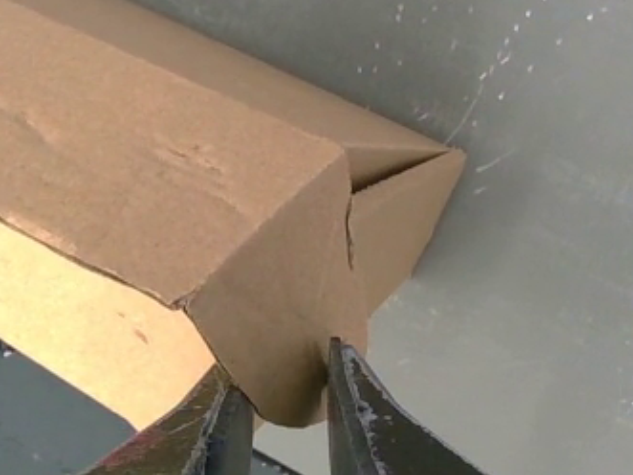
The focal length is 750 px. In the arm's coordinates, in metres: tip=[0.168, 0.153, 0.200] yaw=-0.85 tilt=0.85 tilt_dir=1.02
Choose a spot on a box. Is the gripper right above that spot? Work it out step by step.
Box: at (146, 205)
Where the gripper would land: (292, 356)
Error right in the image ≈ -0.023 m
Error up in the image ≈ 0.030 m
Image right, in the arm's axes = (cos(yaw), sin(yaw)) = (cos(-0.85), sin(-0.85)) = (0.660, -0.751)
Image up, in the arm's axes = (-sin(yaw), cos(yaw)) = (0.751, 0.660)
Move = error right × image right + error up × image up = -0.023 × (0.660, -0.751) + 0.030 × (0.751, 0.660) = (0.007, 0.037) m
Target = tip + move = (0.168, 0.153) + (0.007, 0.037) = (0.175, 0.190) m
Length of the move = √(0.007² + 0.037²) = 0.038 m
Lined up (within 0.02 m)? 0.038 ≥ 0.02, so no
